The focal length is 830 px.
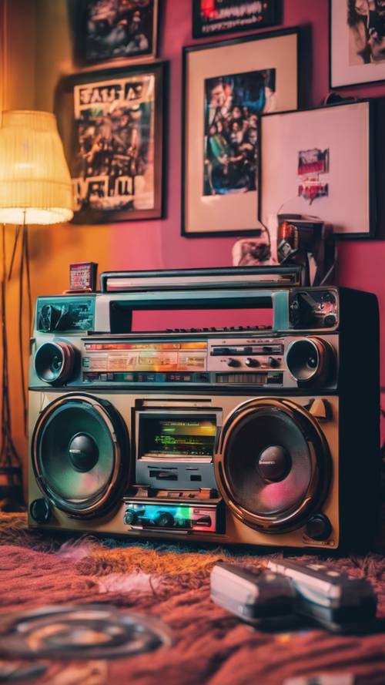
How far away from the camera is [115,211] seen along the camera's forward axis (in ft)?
8.36

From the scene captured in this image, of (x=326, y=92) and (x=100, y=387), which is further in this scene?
(x=326, y=92)

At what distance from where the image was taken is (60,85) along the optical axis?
104 inches

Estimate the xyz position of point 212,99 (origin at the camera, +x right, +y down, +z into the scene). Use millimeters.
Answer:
(57, -706, 2424)

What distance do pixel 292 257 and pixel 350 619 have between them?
97 centimetres

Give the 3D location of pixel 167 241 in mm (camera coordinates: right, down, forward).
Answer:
(-75, -301, 2482)

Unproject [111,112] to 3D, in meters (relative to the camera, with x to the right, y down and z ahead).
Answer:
(-0.25, -0.71, 2.56)

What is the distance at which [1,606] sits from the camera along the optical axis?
1372 mm

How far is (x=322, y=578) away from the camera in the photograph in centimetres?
132

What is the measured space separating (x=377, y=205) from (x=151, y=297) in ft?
2.22

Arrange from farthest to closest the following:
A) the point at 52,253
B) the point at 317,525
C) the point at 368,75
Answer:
the point at 52,253 > the point at 368,75 > the point at 317,525

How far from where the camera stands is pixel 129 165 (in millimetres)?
2527

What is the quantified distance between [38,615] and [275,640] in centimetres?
38

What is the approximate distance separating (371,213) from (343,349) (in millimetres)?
587

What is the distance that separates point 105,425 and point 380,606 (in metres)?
0.74

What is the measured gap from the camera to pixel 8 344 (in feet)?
8.64

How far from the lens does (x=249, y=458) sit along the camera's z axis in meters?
1.75

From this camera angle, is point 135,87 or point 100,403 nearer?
point 100,403

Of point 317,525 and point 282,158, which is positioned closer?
point 317,525

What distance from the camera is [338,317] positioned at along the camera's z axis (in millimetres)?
1712

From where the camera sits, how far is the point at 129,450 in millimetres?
1871

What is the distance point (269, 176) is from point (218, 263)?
287 mm

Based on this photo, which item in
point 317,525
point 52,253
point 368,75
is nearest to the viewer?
point 317,525
